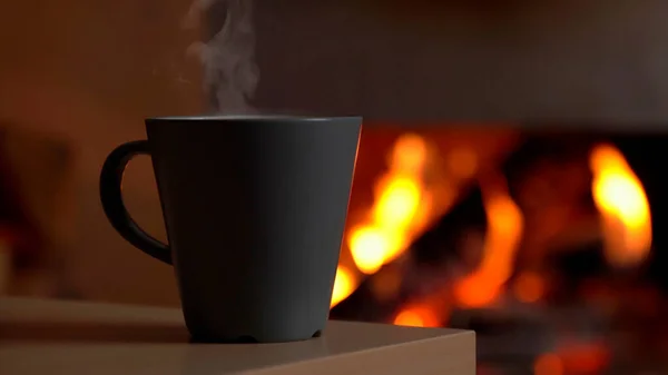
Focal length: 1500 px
Operator: Could you tell me the width of the dark gray mug seen at x=245, y=218?
A: 59 millimetres
B: 92 millimetres
C: 143 millimetres
Robot: B
Operator: Could you tell me the width of the mug handle?
A: 32 millimetres
B: 18 millimetres
Robot: A
Operator: How long is the mug rim in reality?
A: 172 millimetres
B: 90 millimetres
Robot: B
Operator: What's the range from the camera to the mug handle?
A: 339 millimetres
B: 673 millimetres
Robot: B
Operator: What distance separates the mug rim from the camera?
A: 644 millimetres
B: 1324 millimetres
C: 5599 millimetres
D: 2722 millimetres
Robot: A
